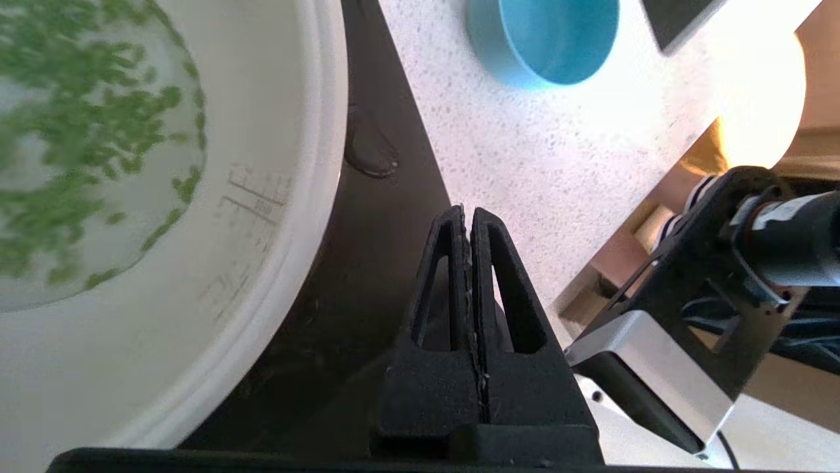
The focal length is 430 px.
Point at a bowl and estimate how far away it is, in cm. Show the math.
Location: (543, 40)
Opposite edges: (472, 44), (612, 44)
Apparent size = 612 - 472 = 140 px
Actual size: about 11.5 cm
Depth = focal length * actual size / apparent size = 430 * 11.5 / 140 = 35.3 cm
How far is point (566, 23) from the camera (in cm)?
35.4
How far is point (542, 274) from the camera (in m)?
0.40
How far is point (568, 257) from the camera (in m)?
0.41
